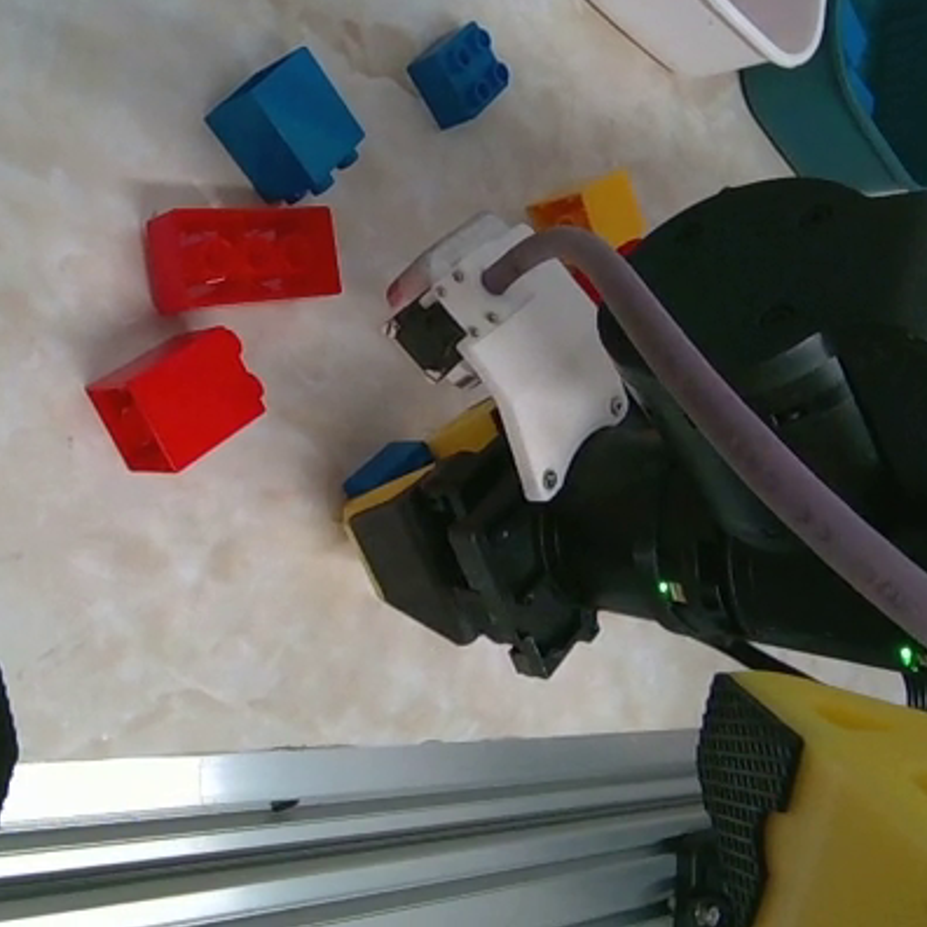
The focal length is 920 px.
### If I add a logo on one half, which half makes it overlap the red lego at <186, 396>, left or right?
left

### Is the horizontal gap from the red lego at <186, 396> to the right edge bigger than half the image width?
yes

